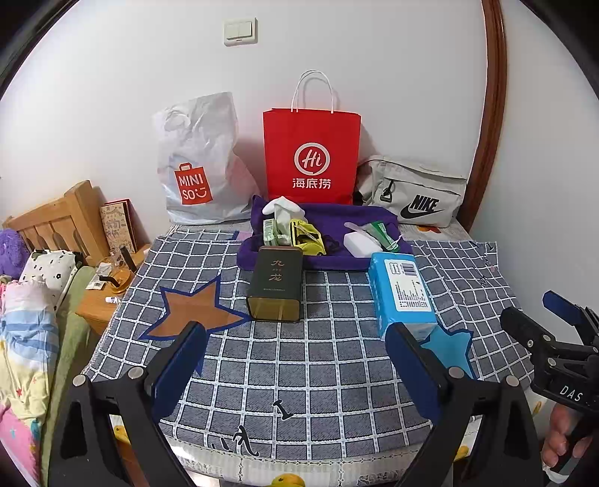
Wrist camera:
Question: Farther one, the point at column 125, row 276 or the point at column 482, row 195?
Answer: The point at column 482, row 195.

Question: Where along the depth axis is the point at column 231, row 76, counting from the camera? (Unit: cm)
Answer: About 45.6 cm.

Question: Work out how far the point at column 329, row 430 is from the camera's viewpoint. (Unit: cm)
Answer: About 23.4 cm.

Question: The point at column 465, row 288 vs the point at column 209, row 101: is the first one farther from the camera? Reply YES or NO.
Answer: YES.

